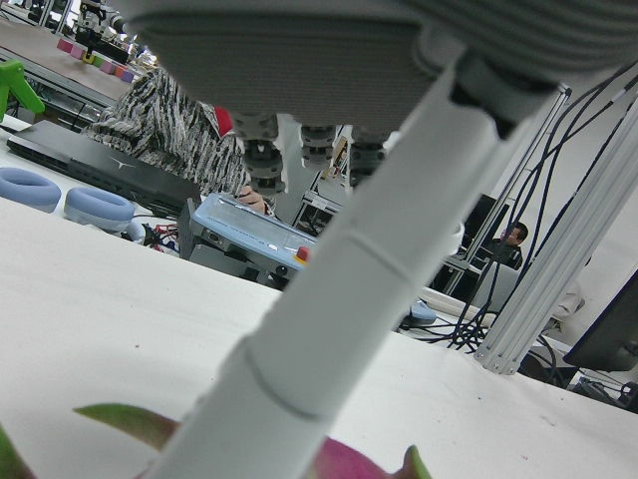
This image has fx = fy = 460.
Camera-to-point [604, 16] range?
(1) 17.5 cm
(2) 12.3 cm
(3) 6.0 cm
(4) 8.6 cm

(3) 6.0 cm

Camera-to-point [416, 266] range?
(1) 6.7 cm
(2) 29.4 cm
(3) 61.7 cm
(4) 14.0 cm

(1) 6.7 cm

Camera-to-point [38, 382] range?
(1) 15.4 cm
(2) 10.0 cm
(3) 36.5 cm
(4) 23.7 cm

(4) 23.7 cm

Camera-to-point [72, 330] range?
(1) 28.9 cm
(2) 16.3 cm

(1) 28.9 cm

